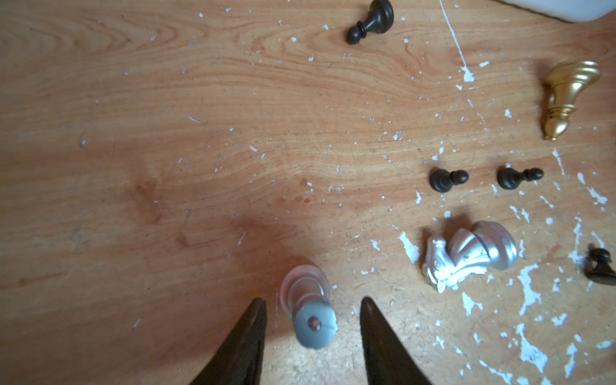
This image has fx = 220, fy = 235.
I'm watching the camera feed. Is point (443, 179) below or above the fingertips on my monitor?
above
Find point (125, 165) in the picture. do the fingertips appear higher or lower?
lower
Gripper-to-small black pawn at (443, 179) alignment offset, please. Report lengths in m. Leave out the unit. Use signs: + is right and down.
0.090, -0.025
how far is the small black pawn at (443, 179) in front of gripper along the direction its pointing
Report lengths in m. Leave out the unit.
0.071
